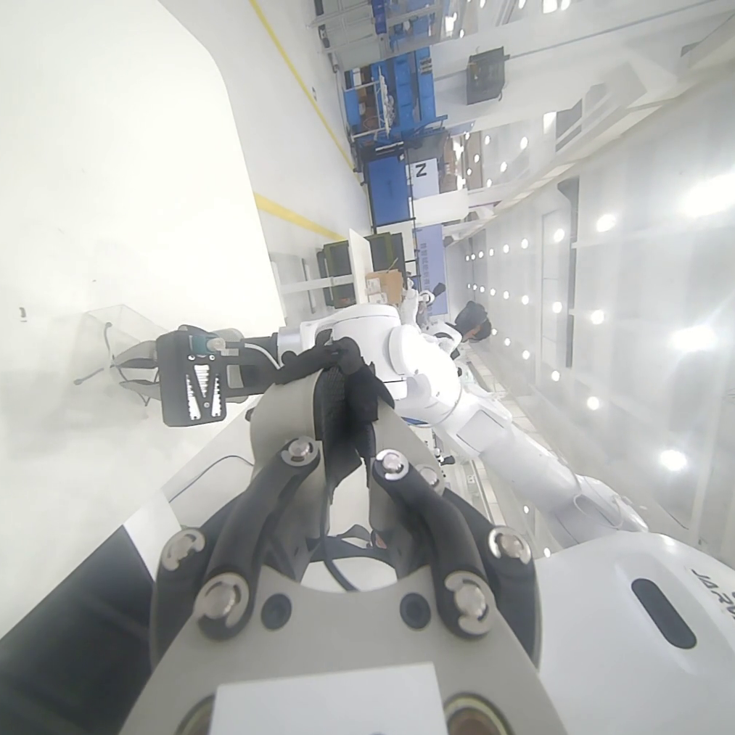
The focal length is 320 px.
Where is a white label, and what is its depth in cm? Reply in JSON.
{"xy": [321, 726], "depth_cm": 4.6}
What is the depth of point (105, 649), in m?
0.566
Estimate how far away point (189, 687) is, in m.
0.052
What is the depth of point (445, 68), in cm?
449.7
